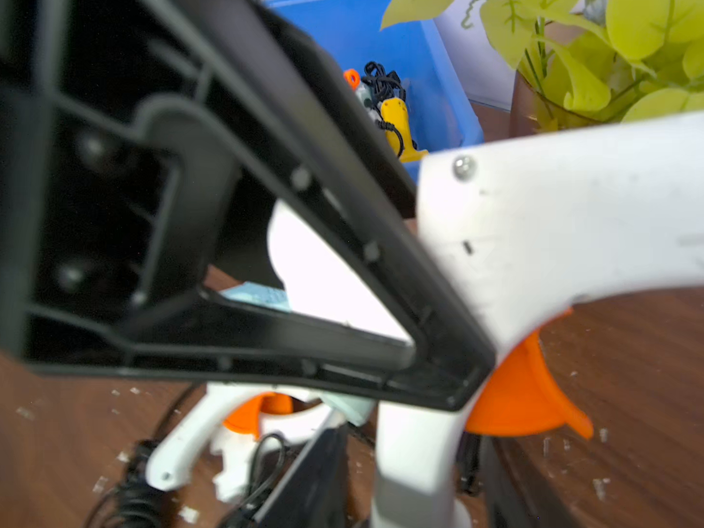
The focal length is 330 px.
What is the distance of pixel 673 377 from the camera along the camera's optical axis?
0.775 ft

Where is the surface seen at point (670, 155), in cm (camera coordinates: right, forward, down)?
(6.2, 5.5, -2.0)

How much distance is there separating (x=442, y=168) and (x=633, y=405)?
0.298 metres

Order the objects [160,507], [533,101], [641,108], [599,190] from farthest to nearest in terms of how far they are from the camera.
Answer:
1. [160,507]
2. [533,101]
3. [641,108]
4. [599,190]

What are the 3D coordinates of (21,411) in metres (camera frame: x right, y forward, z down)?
(-0.317, 0.373, 0.134)

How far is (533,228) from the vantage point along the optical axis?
6.1 centimetres

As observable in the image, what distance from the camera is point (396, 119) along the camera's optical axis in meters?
0.392

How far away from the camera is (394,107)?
0.395 m

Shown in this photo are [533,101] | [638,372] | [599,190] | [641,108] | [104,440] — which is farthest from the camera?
[104,440]

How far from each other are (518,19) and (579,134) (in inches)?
5.98

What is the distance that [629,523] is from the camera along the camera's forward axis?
20.0 centimetres

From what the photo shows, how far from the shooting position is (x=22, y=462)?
13.49 inches

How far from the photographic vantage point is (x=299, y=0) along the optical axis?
1.585 feet

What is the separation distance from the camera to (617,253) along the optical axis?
59mm

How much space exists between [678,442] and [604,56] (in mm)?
266

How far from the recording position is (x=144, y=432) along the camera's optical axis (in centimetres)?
33.0

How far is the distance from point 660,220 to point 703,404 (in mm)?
299

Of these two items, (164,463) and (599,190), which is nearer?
(599,190)

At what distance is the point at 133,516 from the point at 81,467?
0.094m

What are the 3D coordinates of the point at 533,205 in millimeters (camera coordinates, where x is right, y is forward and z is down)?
(36, 60, -11)

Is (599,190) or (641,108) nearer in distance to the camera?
(599,190)

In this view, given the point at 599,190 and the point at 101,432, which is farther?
the point at 101,432
